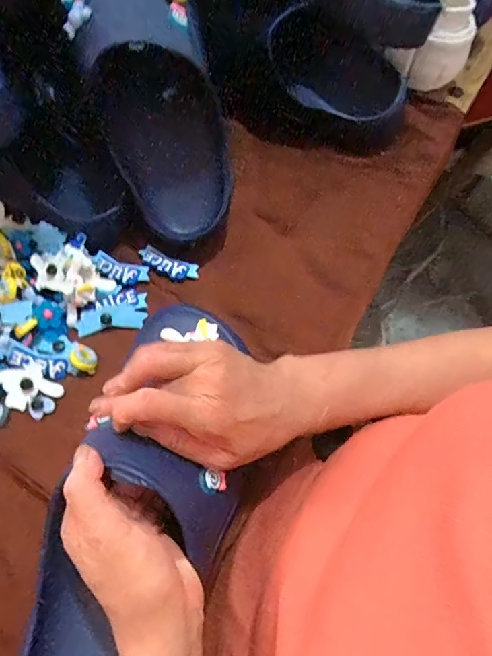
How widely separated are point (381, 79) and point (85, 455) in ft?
1.601

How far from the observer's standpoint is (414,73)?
557 mm

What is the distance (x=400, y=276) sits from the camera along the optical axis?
1.222 metres

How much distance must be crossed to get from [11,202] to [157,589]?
0.389m

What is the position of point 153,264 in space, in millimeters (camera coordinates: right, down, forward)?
(-90, -62, 459)

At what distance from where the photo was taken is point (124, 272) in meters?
0.450

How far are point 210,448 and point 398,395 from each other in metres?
0.140

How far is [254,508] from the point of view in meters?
0.356

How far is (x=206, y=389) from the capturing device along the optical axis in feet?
0.924

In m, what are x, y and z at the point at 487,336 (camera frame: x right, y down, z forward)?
(0.190, 0.006, 0.374)

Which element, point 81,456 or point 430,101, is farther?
point 430,101

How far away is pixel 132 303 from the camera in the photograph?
0.435 metres

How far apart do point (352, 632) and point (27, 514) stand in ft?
0.843

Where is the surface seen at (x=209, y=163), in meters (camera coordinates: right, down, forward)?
(-0.033, -0.150, 0.429)

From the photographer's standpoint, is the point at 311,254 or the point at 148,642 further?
the point at 311,254

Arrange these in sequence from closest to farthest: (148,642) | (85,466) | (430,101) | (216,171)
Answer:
(148,642), (85,466), (216,171), (430,101)

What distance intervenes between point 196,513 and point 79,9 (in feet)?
1.325

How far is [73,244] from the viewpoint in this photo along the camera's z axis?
442 millimetres

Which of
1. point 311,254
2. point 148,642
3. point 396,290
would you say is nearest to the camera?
point 148,642

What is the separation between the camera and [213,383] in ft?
0.929

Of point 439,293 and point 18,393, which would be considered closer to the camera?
point 18,393

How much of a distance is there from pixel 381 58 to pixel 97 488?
0.490 meters

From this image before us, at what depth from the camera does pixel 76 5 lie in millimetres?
372
